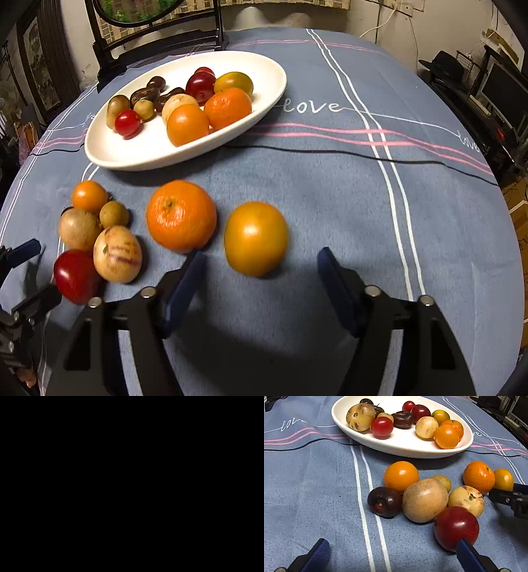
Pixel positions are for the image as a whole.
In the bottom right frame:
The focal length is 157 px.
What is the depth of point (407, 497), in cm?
13.3
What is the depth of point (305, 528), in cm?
12.6
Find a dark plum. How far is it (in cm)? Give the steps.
Location: (385, 501)
Endpoints: (367, 496), (401, 507)
Size in pixels = √((401 − 367)² + (507 − 496)²) = 36 px
Physical size ≈ 3.2 cm
Distance = focal length × physical size / size in pixels = 157 × 3.2 / 36 = 14.0 cm
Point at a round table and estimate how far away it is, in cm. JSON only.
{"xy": [265, 491], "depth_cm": 13.9}
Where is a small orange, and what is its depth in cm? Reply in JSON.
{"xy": [400, 476], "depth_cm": 15.0}
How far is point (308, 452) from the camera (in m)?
0.187
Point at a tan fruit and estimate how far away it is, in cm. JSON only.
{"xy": [424, 500], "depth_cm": 12.8}
